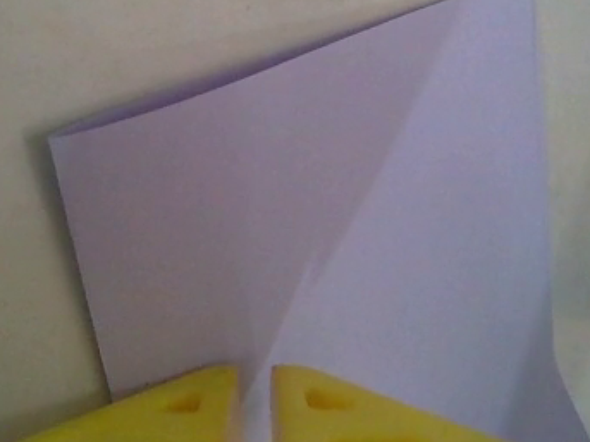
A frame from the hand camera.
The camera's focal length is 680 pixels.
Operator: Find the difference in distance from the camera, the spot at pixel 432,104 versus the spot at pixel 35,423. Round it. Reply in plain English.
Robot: by 3 cm
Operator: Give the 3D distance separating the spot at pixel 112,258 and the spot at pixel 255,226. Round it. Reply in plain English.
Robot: Close to 2 cm.
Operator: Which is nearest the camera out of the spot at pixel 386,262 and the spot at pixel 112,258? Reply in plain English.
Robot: The spot at pixel 112,258 is in front.
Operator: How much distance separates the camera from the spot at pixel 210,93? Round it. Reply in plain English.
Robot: 8 cm.
